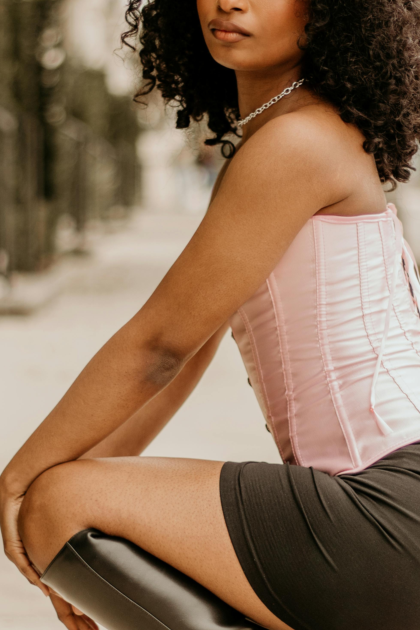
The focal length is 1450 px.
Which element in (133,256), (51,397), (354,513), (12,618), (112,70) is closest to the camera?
(354,513)

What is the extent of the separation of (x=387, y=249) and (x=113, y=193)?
1768 centimetres

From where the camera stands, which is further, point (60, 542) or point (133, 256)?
point (133, 256)

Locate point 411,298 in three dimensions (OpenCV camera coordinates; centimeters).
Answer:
(33, -3, 235)

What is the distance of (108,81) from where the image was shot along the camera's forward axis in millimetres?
21368

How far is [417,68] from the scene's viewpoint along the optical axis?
2.36 meters

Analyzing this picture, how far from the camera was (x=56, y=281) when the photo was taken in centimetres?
1109

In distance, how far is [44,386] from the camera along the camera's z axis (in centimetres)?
704

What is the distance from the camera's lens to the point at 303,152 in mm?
2200

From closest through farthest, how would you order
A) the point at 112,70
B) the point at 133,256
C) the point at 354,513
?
the point at 354,513 < the point at 133,256 < the point at 112,70

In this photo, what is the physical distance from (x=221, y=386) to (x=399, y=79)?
16.4 feet

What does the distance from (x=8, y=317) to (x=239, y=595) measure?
755 centimetres

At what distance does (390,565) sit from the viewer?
6.97 ft

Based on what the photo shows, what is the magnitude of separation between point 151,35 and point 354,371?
81 cm

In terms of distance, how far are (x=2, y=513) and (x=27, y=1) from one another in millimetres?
9139

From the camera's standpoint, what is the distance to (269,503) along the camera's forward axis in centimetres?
216

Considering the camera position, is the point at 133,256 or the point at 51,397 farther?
the point at 133,256

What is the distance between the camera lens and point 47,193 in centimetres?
1154

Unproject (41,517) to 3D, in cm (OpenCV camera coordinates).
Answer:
(-26, 31, 222)

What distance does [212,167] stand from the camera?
31.4 meters

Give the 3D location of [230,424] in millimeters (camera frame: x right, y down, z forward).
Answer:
(88, 469, 6166)

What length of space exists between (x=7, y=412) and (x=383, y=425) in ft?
14.2
